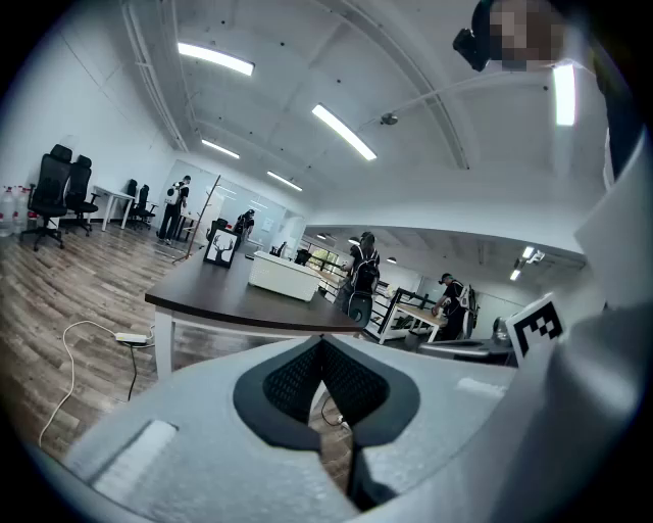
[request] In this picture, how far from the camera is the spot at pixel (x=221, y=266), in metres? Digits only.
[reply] 0.769
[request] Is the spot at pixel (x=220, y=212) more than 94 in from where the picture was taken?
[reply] yes
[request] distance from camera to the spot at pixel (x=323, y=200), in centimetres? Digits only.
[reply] 547.3
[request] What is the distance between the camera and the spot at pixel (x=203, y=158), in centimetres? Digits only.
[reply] 377.5
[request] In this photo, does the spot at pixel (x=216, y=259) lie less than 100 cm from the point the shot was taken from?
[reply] yes
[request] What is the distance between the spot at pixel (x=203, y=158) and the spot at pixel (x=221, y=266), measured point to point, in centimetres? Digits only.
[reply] 561.4
